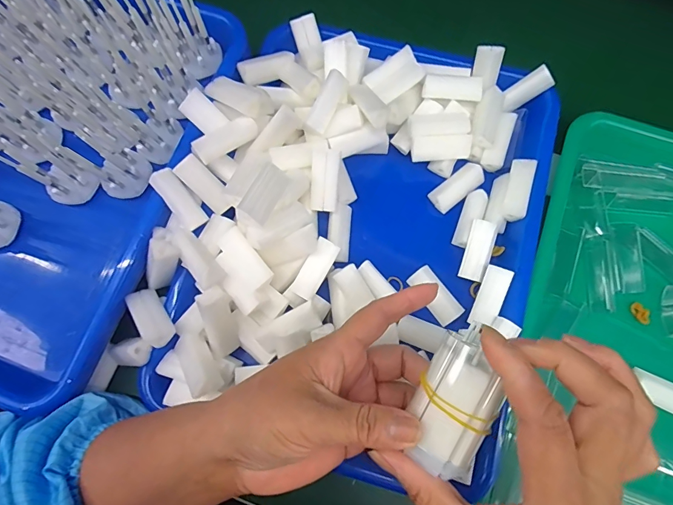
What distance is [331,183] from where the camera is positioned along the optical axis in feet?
1.008

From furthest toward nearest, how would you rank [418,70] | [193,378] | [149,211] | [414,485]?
[418,70], [149,211], [193,378], [414,485]

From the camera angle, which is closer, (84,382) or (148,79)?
(84,382)

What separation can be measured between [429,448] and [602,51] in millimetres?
1456

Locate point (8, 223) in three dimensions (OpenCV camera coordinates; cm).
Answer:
(-24.9, -2.2, 31.6)

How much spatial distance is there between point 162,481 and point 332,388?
4.06 inches

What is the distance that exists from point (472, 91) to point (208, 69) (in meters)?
0.216

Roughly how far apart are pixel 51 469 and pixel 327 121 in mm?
283

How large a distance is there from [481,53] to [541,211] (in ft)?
0.437

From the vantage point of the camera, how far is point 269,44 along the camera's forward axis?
1.154 ft

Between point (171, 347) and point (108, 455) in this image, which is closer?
point (108, 455)

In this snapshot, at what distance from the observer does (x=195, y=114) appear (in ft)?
0.984

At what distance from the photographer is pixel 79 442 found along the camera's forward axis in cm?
25.0

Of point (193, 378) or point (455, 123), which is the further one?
point (455, 123)

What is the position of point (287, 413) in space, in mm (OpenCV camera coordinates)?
(-23, 76, 189)

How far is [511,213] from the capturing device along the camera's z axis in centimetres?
30.5

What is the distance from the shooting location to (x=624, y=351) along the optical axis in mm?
307

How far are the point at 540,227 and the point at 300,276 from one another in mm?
180

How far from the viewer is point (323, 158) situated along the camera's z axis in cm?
30.0

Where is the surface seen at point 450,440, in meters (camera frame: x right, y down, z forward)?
(0.053, 0.088, 0.185)

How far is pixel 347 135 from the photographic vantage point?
12.45 inches

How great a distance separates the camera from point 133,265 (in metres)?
0.293

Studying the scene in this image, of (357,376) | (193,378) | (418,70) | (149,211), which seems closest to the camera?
(357,376)
